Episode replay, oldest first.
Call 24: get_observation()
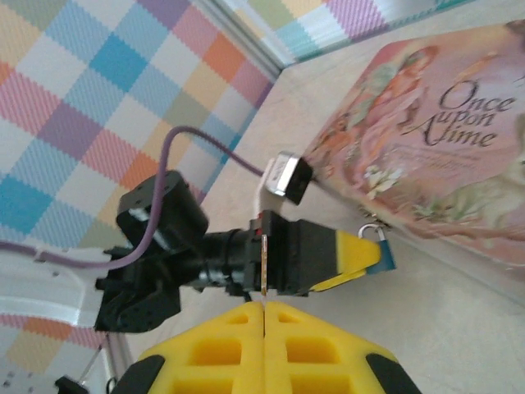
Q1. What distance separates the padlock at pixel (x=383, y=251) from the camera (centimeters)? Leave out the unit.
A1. 26.3

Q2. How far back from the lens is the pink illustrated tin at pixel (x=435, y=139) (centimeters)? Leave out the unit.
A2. 23.9

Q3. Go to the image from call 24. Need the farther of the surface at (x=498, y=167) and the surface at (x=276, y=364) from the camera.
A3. surface at (x=498, y=167)

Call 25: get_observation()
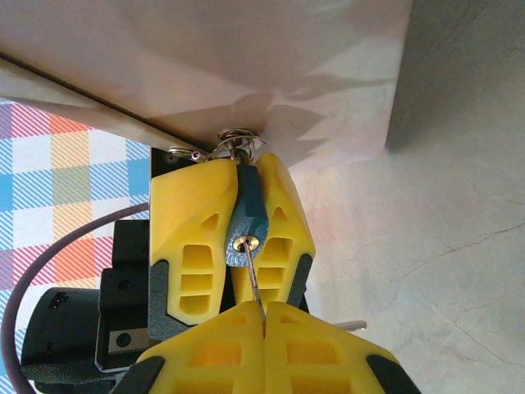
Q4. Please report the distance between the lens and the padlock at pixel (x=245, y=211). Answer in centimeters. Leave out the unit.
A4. 9.2

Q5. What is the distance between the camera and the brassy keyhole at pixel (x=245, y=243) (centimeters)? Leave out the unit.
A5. 9.8

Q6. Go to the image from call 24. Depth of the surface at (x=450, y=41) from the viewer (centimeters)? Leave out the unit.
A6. 27.6

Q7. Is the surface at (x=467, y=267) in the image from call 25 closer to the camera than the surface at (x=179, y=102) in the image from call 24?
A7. Yes.

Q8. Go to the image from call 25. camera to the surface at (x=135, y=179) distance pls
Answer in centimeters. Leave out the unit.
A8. 76.5

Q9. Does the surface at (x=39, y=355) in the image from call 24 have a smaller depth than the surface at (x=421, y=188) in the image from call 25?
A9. No.

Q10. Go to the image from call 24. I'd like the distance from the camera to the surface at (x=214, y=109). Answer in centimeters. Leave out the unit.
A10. 80.0

